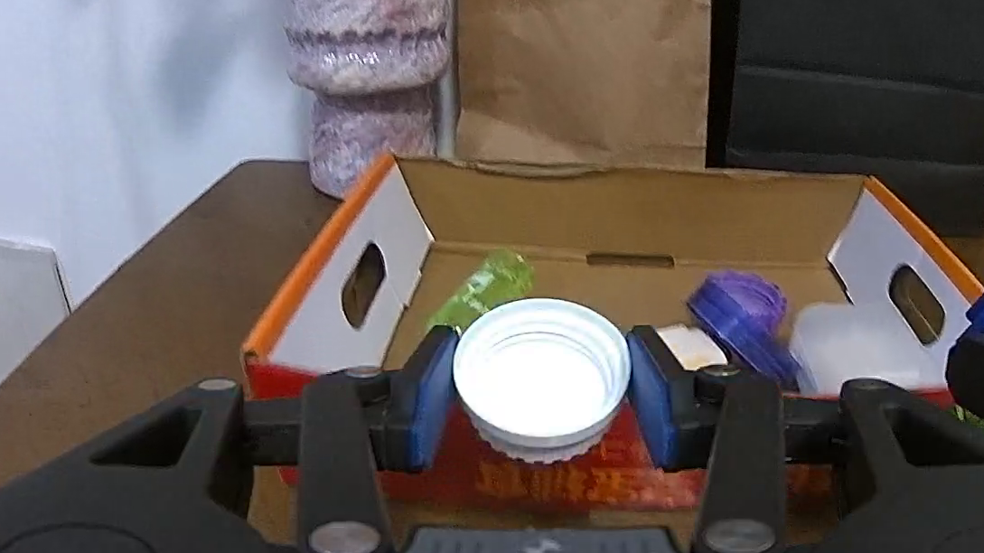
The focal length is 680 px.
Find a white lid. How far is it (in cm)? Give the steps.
Location: (542, 376)
Opposite edges: (542, 298), (542, 462)
Size in the image = 462 - 298 = 164 px
True size ≈ 3.5 cm
Distance from the camera = focal length · true size / size in the image = 680 · 3.5 / 164 = 14.5 cm
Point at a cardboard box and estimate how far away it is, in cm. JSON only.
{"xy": [631, 220], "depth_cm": 44.5}
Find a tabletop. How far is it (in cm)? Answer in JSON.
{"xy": [125, 342], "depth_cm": 33.2}
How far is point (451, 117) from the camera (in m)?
0.603
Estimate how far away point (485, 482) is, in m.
0.240
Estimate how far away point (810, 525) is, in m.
0.233
